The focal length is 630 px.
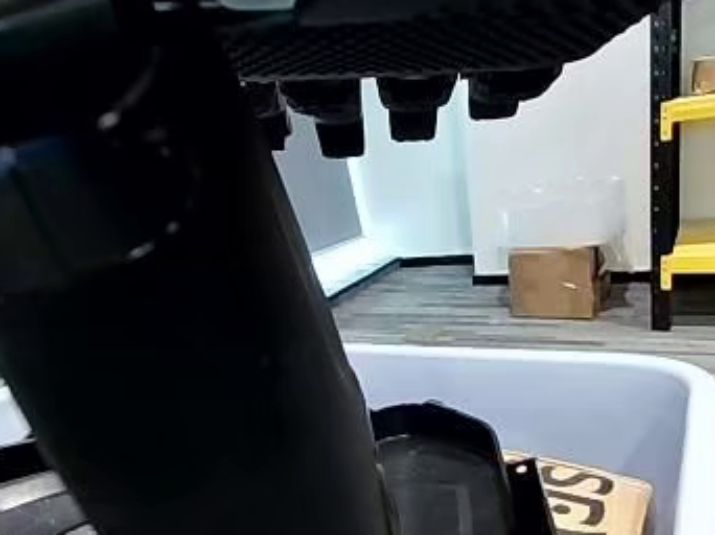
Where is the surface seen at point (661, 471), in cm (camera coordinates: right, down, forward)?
(18.1, 12.1, 37.1)

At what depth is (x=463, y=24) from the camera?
0.066 m

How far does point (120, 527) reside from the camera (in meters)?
0.067

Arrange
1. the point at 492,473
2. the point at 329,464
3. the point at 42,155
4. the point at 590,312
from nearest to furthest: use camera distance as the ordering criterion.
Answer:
the point at 42,155
the point at 329,464
the point at 492,473
the point at 590,312

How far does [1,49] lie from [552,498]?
34.9 cm

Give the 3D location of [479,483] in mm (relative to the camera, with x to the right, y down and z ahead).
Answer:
(63, 112, 322)

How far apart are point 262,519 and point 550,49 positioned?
63 mm

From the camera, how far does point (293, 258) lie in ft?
0.217

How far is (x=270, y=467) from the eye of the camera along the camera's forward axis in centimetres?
6.7

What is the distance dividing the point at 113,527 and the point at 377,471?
0.105 ft

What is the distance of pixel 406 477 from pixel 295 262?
300 mm

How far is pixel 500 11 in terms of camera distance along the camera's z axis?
6.3 centimetres

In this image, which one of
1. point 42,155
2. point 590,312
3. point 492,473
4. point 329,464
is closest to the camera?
point 42,155

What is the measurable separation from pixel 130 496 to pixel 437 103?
0.326 ft

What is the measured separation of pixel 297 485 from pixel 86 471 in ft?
0.073

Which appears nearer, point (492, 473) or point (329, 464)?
point (329, 464)

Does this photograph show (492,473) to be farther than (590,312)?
No

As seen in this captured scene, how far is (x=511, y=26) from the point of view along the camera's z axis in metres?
0.067

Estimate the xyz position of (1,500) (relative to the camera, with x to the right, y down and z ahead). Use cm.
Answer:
(-21.2, 13.8, 36.5)

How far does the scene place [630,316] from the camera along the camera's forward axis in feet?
5.959

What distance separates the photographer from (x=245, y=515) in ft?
0.224

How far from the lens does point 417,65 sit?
7.9 centimetres
